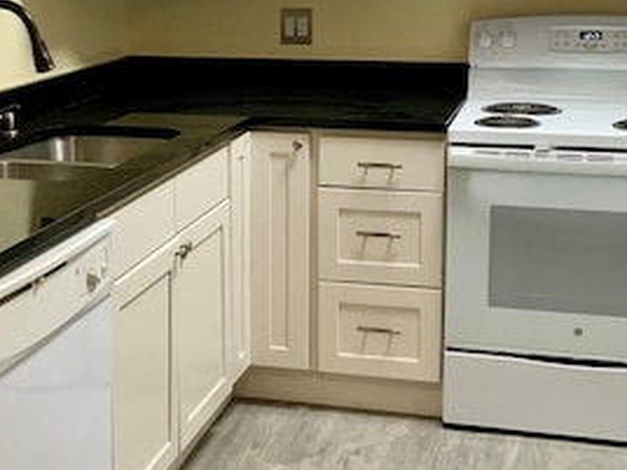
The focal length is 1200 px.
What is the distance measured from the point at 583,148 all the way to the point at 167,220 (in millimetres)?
1166

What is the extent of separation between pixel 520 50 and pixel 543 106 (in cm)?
21

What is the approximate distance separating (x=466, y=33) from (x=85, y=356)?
199 centimetres

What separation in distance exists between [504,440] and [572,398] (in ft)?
0.74

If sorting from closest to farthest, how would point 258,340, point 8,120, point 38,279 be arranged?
point 38,279 < point 8,120 < point 258,340

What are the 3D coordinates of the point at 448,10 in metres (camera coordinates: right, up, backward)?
(0.44, 0.73, -3.86)

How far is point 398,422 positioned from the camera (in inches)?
142

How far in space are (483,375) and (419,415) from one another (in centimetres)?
27

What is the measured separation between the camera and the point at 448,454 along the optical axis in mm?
3377

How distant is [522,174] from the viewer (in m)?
3.29

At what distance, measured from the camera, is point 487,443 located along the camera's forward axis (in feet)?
11.3

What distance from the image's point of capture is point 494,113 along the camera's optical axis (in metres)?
3.55

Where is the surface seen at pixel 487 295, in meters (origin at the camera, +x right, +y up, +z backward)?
(0.49, -0.17, -3.41)

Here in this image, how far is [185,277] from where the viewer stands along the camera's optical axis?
2.99 m

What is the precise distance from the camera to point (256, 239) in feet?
11.7

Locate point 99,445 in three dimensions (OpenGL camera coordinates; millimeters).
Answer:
(-437, -427, -2474)

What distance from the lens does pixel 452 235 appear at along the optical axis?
3390 millimetres

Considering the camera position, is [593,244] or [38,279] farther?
[593,244]

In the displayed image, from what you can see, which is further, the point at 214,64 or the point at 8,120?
the point at 214,64

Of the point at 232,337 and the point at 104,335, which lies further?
the point at 232,337

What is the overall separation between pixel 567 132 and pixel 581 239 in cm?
30

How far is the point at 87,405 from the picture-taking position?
7.84ft

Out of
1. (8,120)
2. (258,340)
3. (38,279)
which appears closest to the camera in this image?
(38,279)
